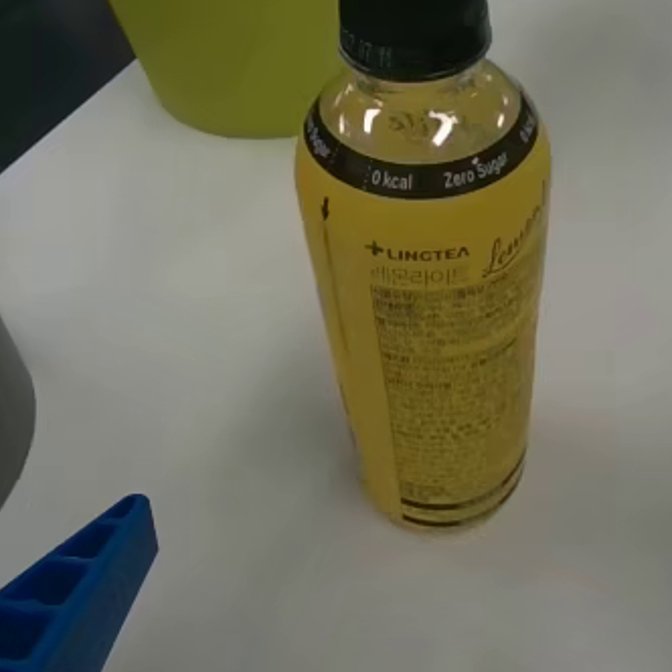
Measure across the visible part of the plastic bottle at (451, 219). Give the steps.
Actual size ≈ 5.8 cm
Opposite edges: (304, 219), (547, 219)
Size in the image = 547 - 304 = 243 px
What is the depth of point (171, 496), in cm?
30.0
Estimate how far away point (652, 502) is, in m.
0.294
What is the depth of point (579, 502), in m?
0.295
